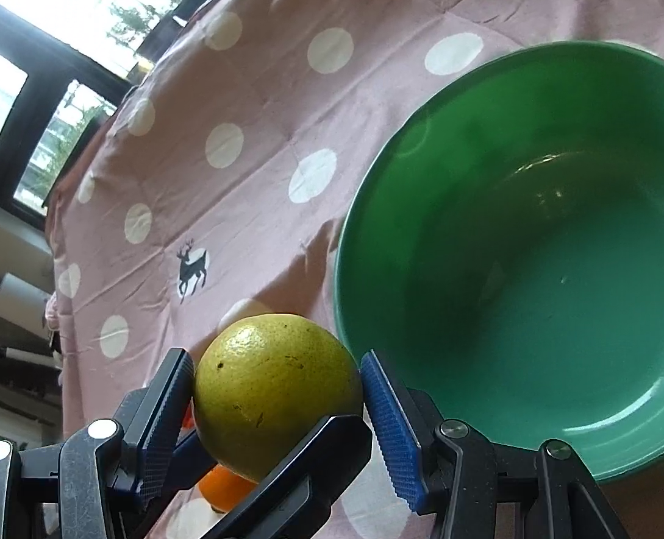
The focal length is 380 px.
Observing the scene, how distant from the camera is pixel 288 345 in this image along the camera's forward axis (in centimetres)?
10.3

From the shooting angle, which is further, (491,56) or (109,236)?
(109,236)

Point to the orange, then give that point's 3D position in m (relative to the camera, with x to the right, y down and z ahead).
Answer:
[225, 489], at (-0.064, 0.143, 0.206)

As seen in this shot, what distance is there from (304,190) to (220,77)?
0.845 feet

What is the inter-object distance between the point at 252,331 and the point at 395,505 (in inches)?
4.68

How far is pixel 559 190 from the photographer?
19.0cm

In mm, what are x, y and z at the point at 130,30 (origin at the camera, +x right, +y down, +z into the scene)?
(-646, -812, 942)

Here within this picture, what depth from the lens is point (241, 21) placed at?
1.494 ft

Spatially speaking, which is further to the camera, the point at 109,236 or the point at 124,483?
the point at 109,236

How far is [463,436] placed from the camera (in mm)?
78

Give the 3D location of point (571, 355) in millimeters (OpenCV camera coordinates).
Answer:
(120, 42, 155)

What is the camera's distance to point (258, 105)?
1.533 ft

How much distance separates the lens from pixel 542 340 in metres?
0.17

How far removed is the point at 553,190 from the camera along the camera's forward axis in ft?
0.63

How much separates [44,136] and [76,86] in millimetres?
244

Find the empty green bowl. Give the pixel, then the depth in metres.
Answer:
(377, 184), 0.202 metres

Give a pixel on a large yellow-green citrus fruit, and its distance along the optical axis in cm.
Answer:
[274,379], 9.7 cm

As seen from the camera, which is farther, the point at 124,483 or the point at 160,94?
the point at 160,94

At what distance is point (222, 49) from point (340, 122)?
24.7 centimetres

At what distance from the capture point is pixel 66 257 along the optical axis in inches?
23.40
